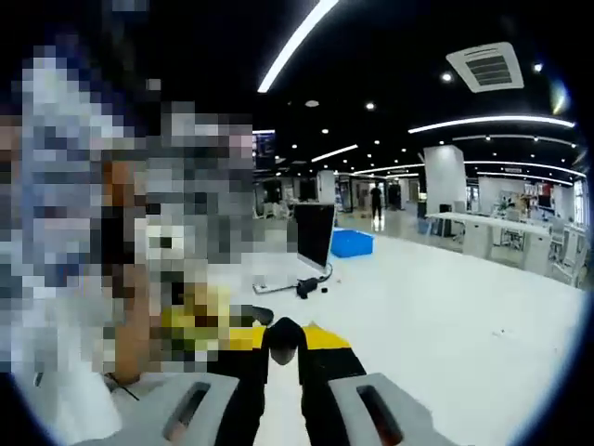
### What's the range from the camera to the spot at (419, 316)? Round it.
Roughly 15 inches from the viewpoint.

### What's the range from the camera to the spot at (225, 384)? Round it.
Roughly 2 inches from the viewpoint.

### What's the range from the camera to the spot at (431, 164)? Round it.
Roughly 174 inches from the viewpoint.

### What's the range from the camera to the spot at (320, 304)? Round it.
Roughly 21 inches from the viewpoint.

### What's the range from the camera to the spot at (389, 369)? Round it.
Roughly 10 inches from the viewpoint.

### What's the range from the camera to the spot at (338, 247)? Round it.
Roughly 37 inches from the viewpoint.

